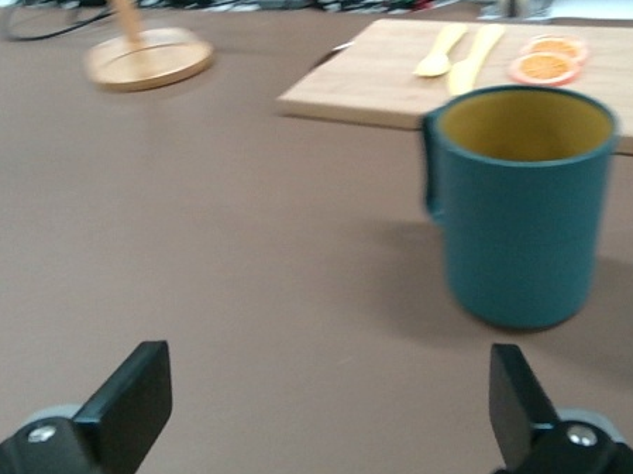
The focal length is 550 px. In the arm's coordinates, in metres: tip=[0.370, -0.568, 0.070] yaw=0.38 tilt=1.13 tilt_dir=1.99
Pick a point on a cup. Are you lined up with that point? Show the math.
Cup: at (511, 282)
Going straight down, the gripper lands: below the picture
Gap right in the picture ≈ 0.076 m
Gap up in the picture ≈ 0.083 m
Picture right, in the arm's axes = (cos(yaw), sin(yaw)) = (cos(0.38), sin(0.38)) = (0.929, 0.371)
Picture up, in the arm's axes = (-sin(yaw), cos(yaw)) = (-0.371, 0.929)
Move = gap right · picture right + gap up · picture up = 0.076 · (0.929, 0.371) + 0.083 · (-0.371, 0.929) = (0.040, 0.105) m
Goal = tip + move = (0.370, -0.568) + (0.040, 0.105) = (0.410, -0.463) m
Distance to move = √(0.040² + 0.105²) = 0.112 m
Lined up (within 0.02 m)? 0.112 ≥ 0.02, so no
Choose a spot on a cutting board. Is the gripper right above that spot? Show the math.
Cutting board: at (367, 85)
Going straight down, the gripper lands: below the picture
Gap right in the picture ≈ 0.011 m
Gap up in the picture ≈ 0.366 m
Picture right, in the arm's axes = (cos(yaw), sin(yaw)) = (cos(0.38), sin(0.38)) = (0.929, 0.371)
Picture up, in the arm's axes = (-sin(yaw), cos(yaw)) = (-0.371, 0.929)
Move = gap right · picture right + gap up · picture up = 0.011 · (0.929, 0.371) + 0.366 · (-0.371, 0.929) = (-0.126, 0.344) m
Goal = tip + move = (0.370, -0.568) + (-0.126, 0.344) = (0.244, -0.224) m
Distance to move = √((-0.126)² + 0.344²) = 0.366 m
Lined up (within 0.02 m)? 0.366 ≥ 0.02, so no
